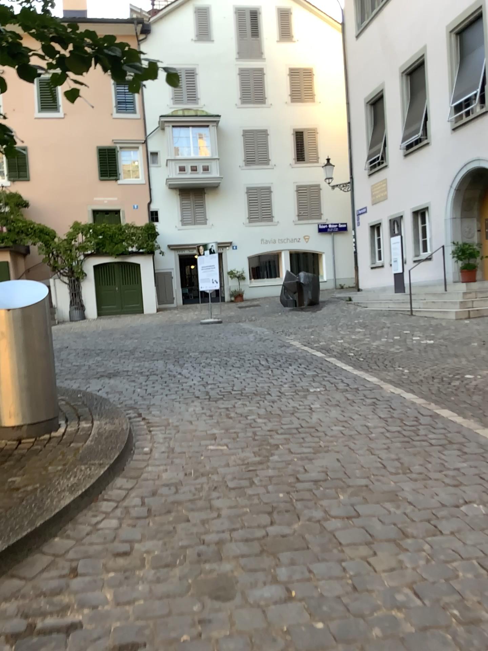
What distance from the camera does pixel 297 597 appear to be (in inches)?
83.3

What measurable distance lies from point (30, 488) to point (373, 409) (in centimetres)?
307

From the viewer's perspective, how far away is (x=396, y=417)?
15.4 ft

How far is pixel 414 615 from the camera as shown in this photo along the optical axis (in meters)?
2.01

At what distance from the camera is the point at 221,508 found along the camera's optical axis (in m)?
2.92

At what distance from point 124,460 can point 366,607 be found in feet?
6.49

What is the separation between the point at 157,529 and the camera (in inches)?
106

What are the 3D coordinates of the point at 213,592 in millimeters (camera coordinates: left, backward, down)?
(118, -2154, 1097)

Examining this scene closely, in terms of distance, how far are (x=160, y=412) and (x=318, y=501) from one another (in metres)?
2.14

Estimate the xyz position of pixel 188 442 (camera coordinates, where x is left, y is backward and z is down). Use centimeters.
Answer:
(41, -402, 93)

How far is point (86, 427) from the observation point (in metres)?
4.17

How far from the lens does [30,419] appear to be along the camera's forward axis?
13.1ft

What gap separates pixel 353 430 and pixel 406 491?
1172 millimetres

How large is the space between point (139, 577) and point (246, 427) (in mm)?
2179

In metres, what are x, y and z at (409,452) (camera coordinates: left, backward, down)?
(-1.17, -3.79, 0.95)

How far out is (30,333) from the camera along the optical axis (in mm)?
4031

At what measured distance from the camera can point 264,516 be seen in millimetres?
2820
